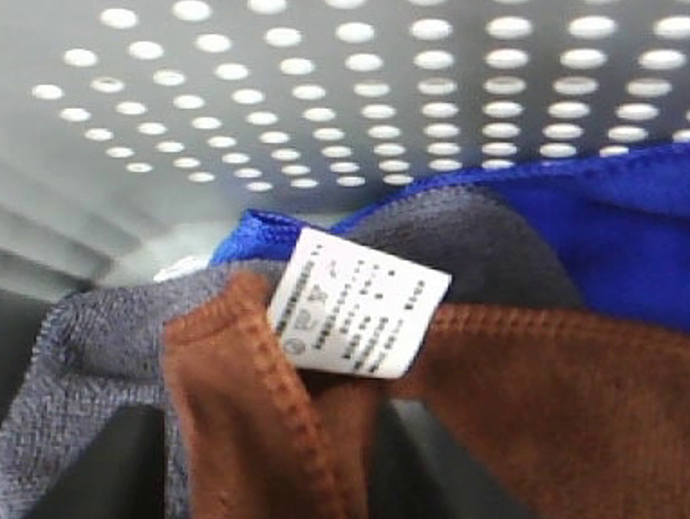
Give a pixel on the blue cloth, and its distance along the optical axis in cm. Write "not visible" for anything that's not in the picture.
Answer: 665,226, 17.6 centimeters
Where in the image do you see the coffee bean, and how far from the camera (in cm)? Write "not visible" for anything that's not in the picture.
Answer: not visible
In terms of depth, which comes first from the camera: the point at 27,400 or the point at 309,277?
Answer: the point at 309,277
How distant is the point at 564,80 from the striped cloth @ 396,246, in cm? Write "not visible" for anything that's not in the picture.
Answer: not visible
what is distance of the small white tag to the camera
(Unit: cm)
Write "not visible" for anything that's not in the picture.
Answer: about 15.0 centimeters
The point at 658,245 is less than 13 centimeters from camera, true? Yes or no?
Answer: no
